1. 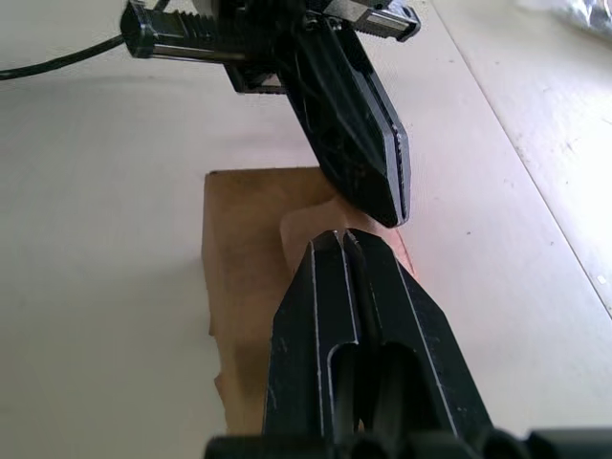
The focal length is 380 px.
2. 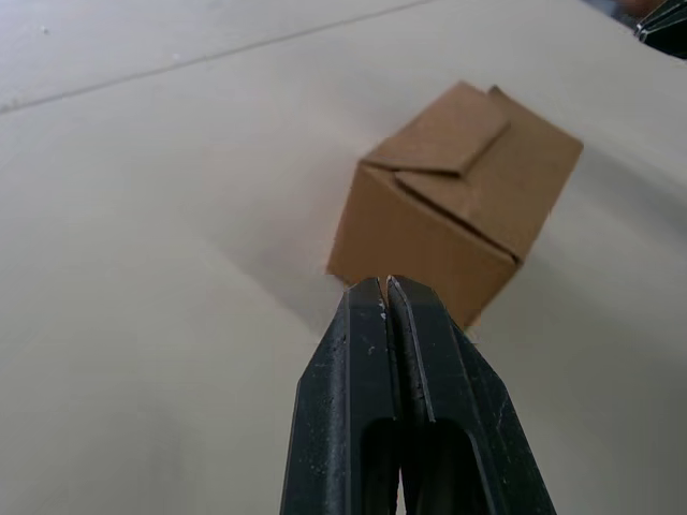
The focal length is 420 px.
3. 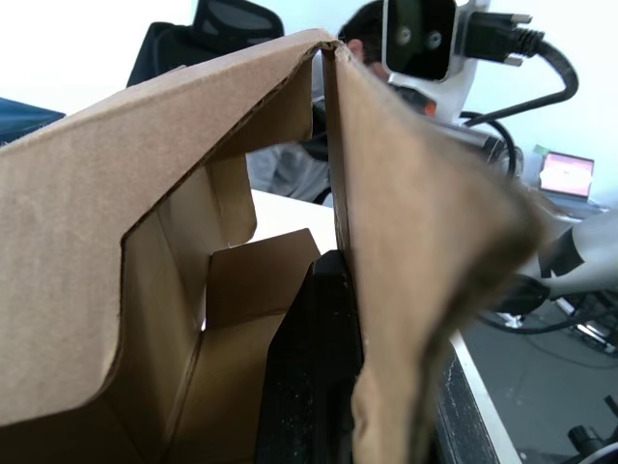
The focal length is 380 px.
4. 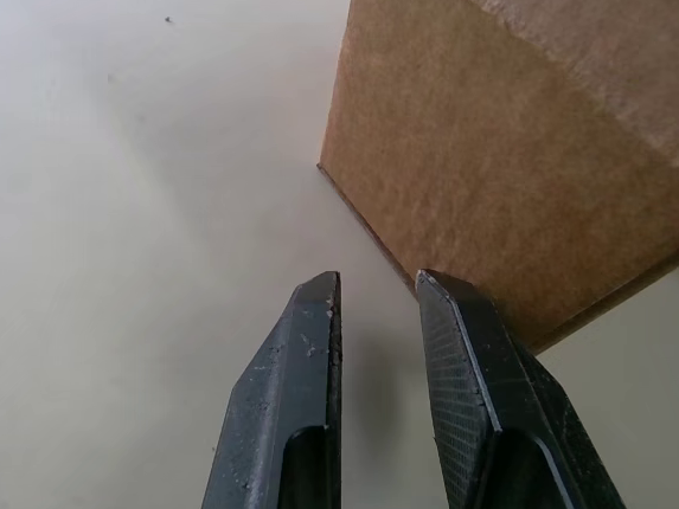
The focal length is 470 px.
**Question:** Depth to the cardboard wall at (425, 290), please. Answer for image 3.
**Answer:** 50 mm.

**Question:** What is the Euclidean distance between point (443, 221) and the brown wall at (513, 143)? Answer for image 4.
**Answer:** 24 mm.

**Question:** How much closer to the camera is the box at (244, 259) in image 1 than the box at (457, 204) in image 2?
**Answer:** 36 mm.

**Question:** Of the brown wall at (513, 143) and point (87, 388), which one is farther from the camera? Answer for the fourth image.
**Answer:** Point (87, 388).

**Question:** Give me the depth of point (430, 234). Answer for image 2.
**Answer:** 152 mm.

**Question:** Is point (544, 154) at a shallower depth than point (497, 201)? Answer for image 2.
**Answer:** No.

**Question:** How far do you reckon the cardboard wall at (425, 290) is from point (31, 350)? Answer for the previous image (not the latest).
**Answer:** 62 mm.

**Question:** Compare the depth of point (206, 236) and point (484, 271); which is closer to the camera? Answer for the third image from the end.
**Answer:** Point (484, 271).

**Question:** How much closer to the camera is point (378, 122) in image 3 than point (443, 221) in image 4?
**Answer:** 30 mm.

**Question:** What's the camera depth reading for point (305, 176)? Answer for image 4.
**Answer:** 125 mm.

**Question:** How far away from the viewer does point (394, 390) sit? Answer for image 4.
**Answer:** 99 mm.

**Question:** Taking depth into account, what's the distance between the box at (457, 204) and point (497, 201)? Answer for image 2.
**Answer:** 18 mm.

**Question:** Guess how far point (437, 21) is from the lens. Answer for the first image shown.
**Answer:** 325 mm.

